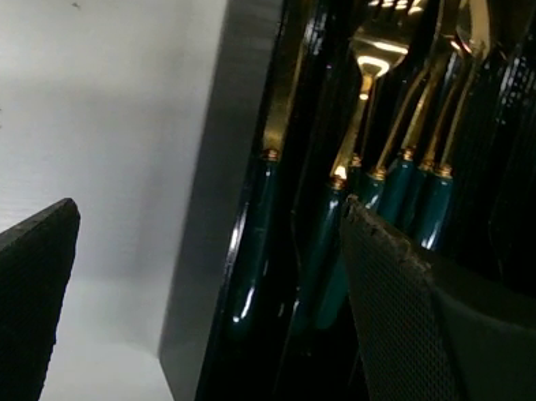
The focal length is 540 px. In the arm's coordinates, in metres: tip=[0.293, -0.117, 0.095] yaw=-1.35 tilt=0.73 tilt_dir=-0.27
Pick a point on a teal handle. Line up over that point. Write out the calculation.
Teal handle: pixel (244, 293)
Where the gripper would land: (136, 140)
Error right in the image ≈ 0.043 m
Error up in the image ≈ -0.070 m
Image right, in the arm's axes = (cos(yaw), sin(yaw)) = (cos(-1.35), sin(-1.35)) = (0.219, -0.976)
Image up, in the arm's axes = (-sin(yaw), cos(yaw)) = (0.976, 0.219)
Move = error right × image right + error up × image up = 0.043 × (0.219, -0.976) + (-0.070) × (0.976, 0.219) = (-0.059, -0.057) m
Goal = tip + move = (0.293, -0.117) + (-0.059, -0.057) = (0.234, -0.174) m
Length of the move = √((-0.059)² + (-0.057)²) = 0.082 m
Lined up already (within 0.02 m)? 0.082 ≥ 0.02, so no
